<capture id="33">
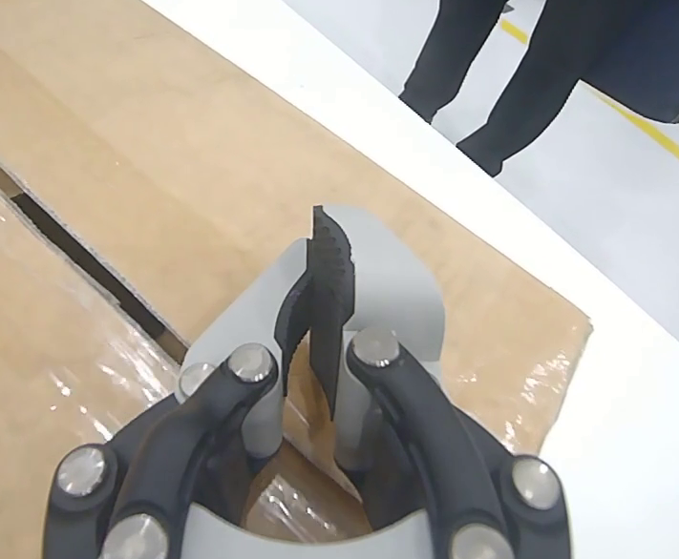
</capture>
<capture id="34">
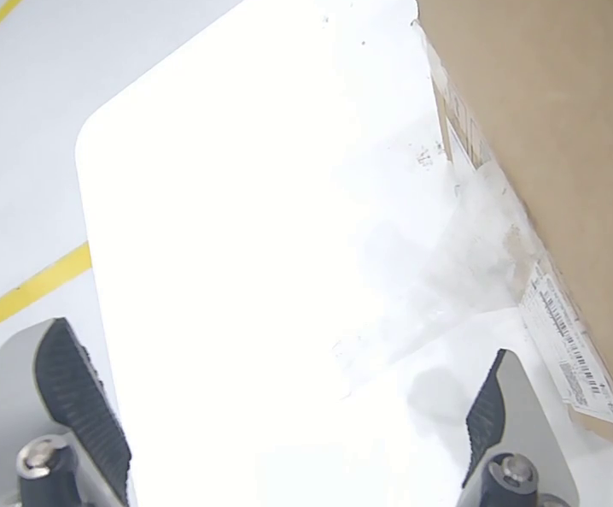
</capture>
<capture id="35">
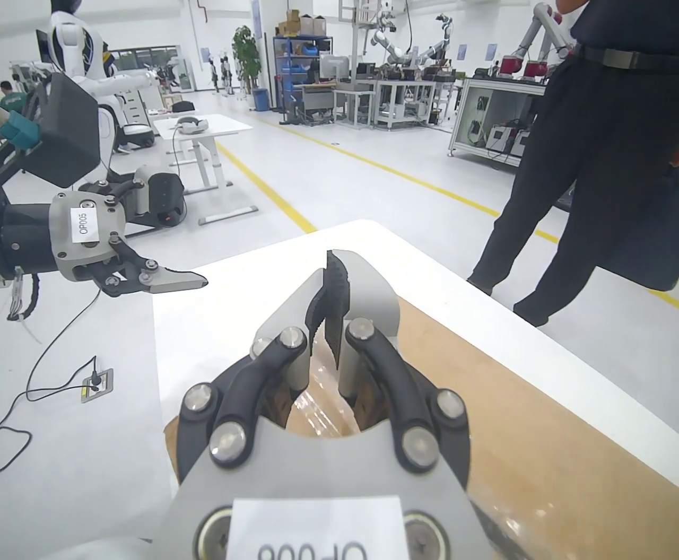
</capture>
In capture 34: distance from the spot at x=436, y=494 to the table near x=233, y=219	32.5 centimetres
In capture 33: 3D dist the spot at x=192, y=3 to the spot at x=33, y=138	45.0 centimetres
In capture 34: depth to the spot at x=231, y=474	36.9 centimetres
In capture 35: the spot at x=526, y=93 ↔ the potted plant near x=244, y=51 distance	550.7 centimetres
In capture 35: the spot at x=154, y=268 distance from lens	21.8 centimetres
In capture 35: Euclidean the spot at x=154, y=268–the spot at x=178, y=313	30.7 centimetres
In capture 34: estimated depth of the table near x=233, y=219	44.2 centimetres
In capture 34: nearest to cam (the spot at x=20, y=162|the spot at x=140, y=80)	the spot at x=140, y=80
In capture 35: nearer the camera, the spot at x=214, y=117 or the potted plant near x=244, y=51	the spot at x=214, y=117
